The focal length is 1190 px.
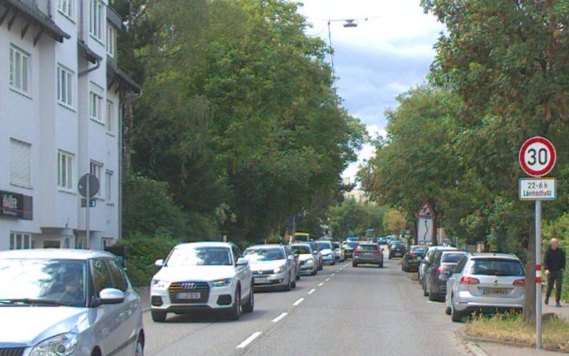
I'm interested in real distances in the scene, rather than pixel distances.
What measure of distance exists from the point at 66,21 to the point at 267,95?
2202 centimetres

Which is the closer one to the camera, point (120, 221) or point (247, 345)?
point (247, 345)

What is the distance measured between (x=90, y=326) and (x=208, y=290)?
13.8 m

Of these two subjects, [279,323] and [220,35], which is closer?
[279,323]

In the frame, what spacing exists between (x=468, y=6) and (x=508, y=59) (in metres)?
1.07

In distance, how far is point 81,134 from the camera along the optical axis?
4254 centimetres

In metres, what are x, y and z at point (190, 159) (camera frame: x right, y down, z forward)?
(-4.40, -0.82, 56.99)

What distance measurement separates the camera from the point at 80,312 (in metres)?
11.1

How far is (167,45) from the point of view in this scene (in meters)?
53.3

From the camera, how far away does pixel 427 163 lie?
50158 mm

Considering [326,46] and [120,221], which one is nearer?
[120,221]

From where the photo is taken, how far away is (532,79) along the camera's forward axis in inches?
743

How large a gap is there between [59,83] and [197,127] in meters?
16.3

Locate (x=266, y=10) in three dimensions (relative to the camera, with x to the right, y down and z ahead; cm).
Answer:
(-89, -807, 6135)

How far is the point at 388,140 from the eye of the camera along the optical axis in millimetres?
53943

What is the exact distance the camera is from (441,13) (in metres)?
21.5

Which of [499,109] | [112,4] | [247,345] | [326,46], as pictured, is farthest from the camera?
[326,46]

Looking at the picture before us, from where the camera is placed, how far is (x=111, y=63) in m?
46.2

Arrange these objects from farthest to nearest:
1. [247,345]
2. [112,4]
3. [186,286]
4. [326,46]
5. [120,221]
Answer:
[326,46], [112,4], [120,221], [186,286], [247,345]

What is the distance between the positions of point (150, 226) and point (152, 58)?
777 centimetres

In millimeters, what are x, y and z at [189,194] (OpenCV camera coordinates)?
(-4381, 744, 56133)

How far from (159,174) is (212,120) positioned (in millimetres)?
3351

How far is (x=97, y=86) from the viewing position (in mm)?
43902
